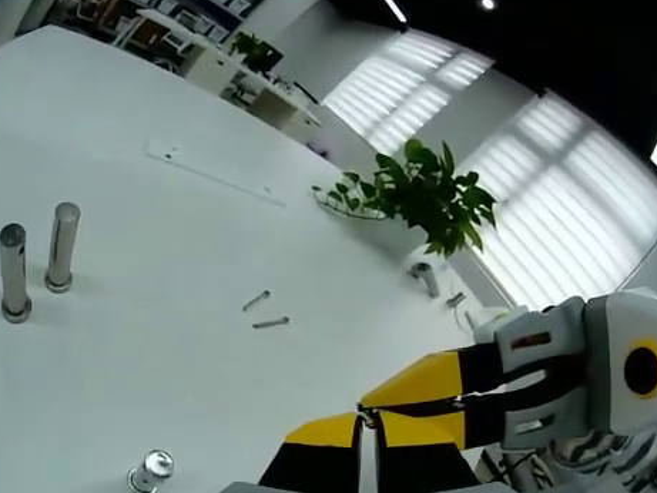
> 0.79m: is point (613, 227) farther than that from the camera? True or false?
true
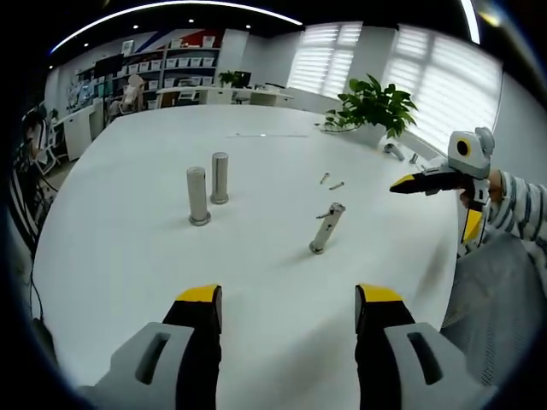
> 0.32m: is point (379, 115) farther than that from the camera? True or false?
true
